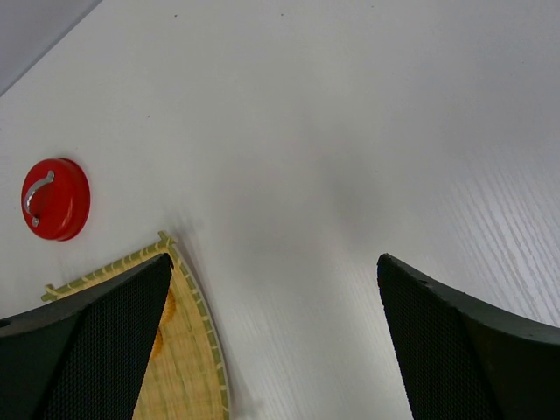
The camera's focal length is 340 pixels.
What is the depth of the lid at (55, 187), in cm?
42.8
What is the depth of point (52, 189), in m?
0.425
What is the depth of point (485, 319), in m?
0.080
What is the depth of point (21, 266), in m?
0.486
